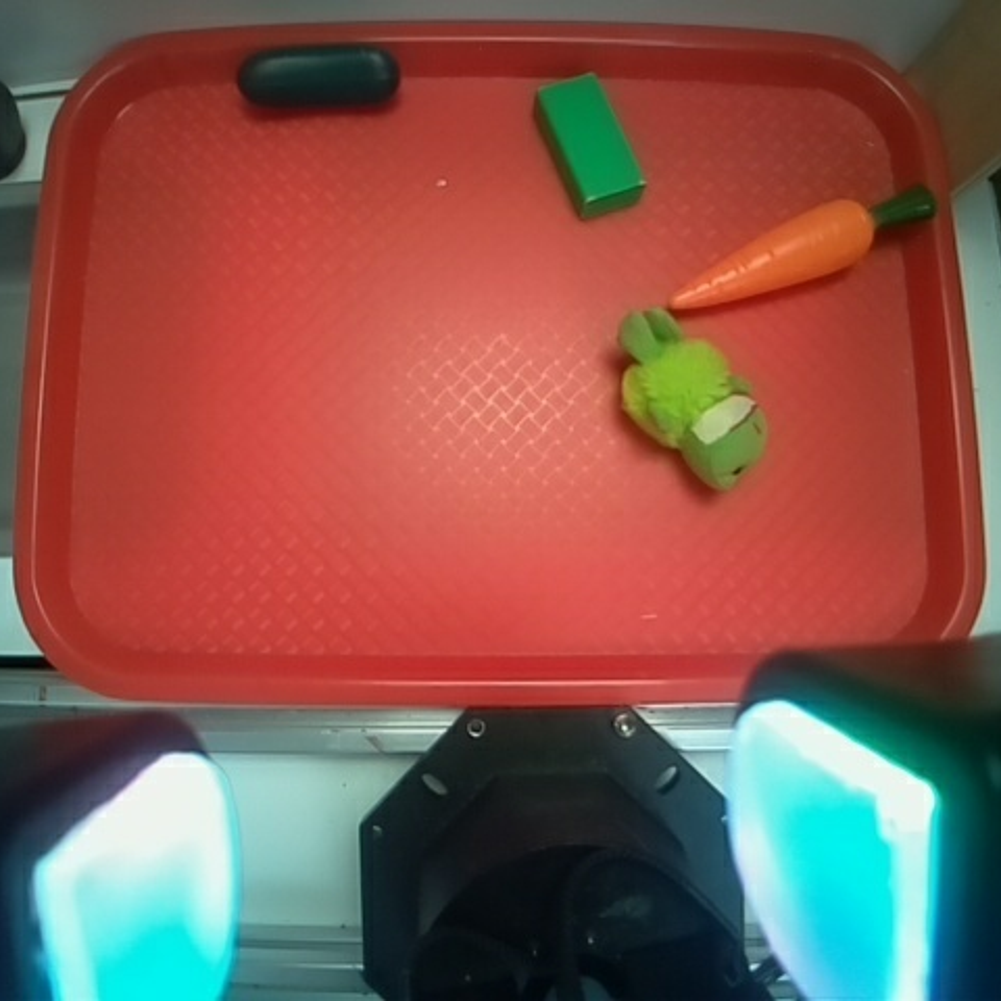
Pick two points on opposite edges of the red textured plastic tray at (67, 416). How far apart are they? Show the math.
True span ≈ 41.4 cm
Edges: (28, 364), (966, 364)
Span in pixels = 966 - 28 = 938 px
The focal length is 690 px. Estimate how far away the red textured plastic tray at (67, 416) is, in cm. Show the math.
Distance = focal length × true span / span in pixels = 690 × 41.4 / 938 = 30.5 cm
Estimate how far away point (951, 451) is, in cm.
29.4
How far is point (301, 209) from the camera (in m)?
0.310
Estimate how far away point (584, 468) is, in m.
0.301
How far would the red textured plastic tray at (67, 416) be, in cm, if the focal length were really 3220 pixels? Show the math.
Distance = focal length × true span / span in pixels = 3220 × 41.4 / 938 = 142.1 cm
